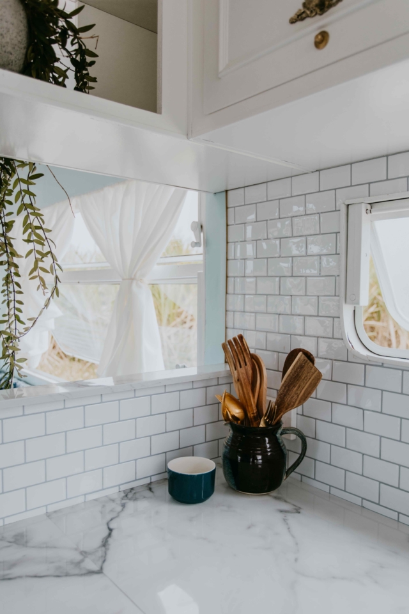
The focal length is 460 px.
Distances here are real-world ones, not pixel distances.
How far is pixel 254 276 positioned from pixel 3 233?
28.1 inches

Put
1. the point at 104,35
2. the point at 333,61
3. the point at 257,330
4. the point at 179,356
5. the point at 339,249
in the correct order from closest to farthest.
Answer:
1. the point at 333,61
2. the point at 104,35
3. the point at 339,249
4. the point at 257,330
5. the point at 179,356

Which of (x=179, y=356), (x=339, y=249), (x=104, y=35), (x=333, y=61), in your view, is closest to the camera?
(x=333, y=61)

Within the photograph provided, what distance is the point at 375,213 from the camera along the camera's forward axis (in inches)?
43.7

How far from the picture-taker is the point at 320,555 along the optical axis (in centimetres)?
89

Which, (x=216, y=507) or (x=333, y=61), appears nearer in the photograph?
(x=333, y=61)

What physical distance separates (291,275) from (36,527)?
2.88 feet

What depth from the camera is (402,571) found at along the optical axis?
0.85 m

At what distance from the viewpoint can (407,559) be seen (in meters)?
0.89

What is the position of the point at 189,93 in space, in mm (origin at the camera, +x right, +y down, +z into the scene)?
(-31, -434, 939)

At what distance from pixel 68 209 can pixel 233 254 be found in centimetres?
185

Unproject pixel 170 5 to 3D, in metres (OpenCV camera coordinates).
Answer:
(-0.07, -0.59, 0.91)

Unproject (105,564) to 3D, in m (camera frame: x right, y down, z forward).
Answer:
(-0.18, 0.48, 0.85)

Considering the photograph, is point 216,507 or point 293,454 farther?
point 293,454

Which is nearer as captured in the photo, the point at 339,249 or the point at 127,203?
the point at 339,249

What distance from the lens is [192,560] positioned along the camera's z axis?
0.87 m

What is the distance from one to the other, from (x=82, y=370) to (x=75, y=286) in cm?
56

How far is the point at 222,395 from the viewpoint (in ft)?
4.43

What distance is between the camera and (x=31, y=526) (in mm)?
993

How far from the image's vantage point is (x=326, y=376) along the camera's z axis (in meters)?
1.20

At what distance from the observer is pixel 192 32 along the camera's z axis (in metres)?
0.92

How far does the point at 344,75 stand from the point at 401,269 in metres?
0.63

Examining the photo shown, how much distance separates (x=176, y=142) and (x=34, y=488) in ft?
2.69
